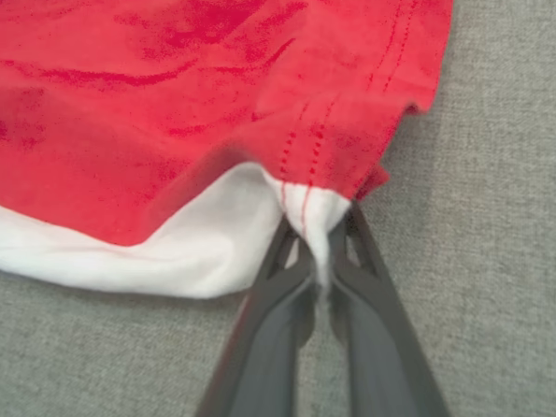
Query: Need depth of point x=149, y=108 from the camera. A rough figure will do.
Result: Approximately 0.15 m
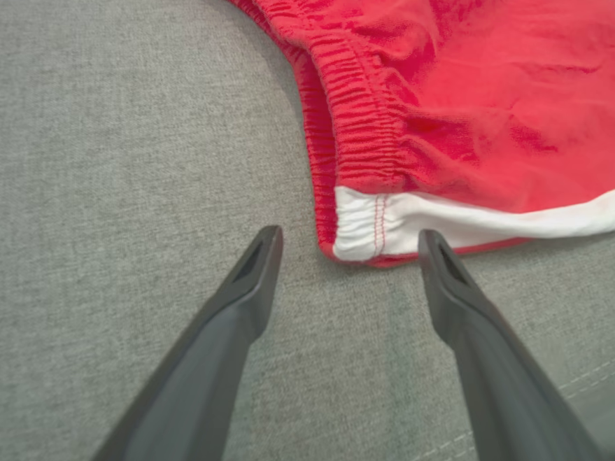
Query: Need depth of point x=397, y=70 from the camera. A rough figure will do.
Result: Approximately 0.11 m
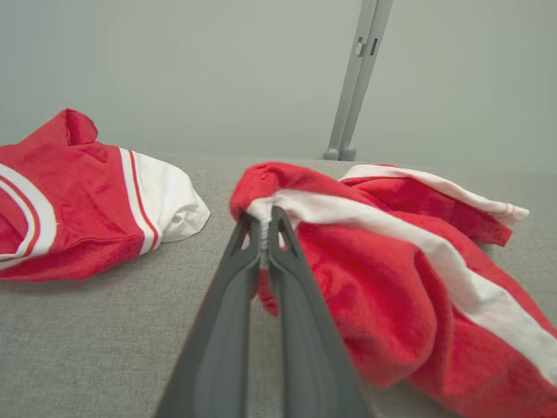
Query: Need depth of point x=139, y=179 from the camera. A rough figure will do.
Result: Approximately 0.24 m
